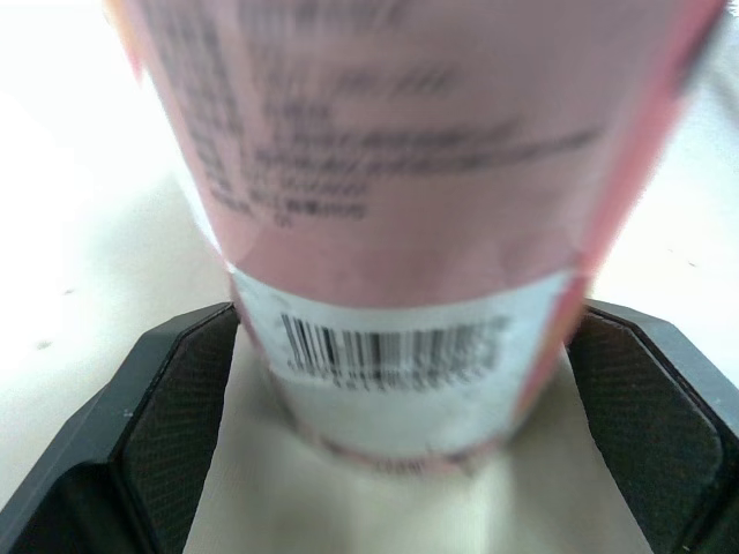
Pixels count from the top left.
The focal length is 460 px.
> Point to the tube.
column 400, row 345
